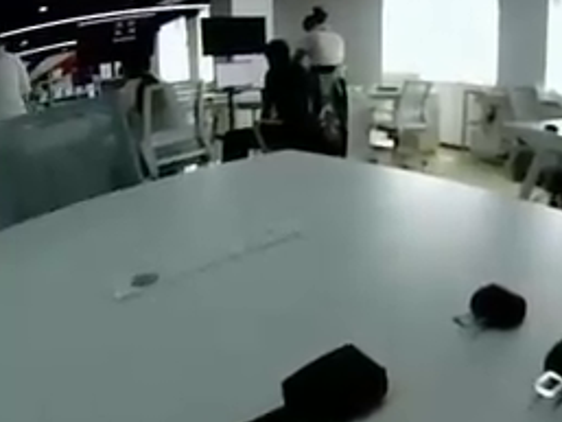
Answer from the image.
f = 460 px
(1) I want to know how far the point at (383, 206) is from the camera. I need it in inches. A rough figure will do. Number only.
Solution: 32
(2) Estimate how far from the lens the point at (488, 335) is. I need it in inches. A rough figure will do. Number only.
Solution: 16
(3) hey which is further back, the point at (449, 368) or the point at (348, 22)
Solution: point at (348, 22)
